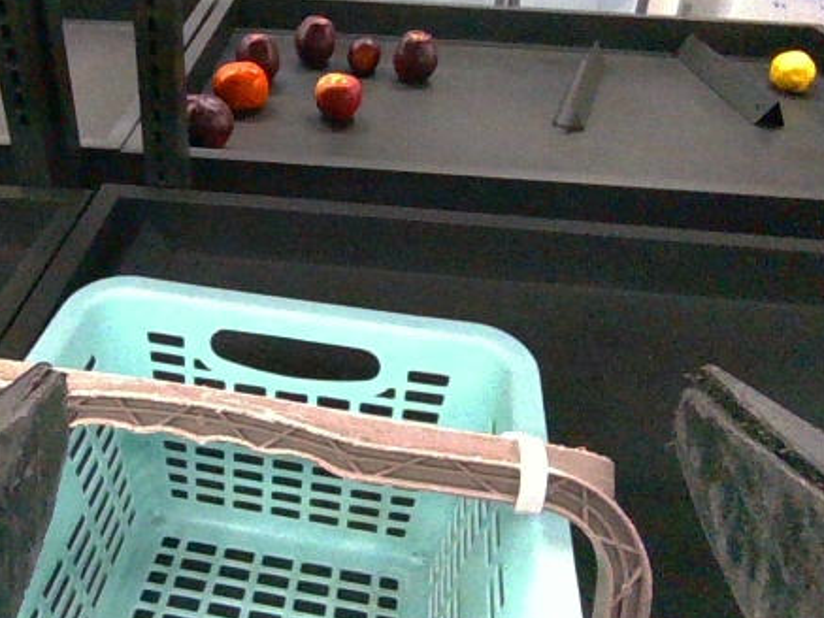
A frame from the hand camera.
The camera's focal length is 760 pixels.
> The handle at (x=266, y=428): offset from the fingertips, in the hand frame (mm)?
Left: 21 mm, down: 120 mm and forward: 113 mm
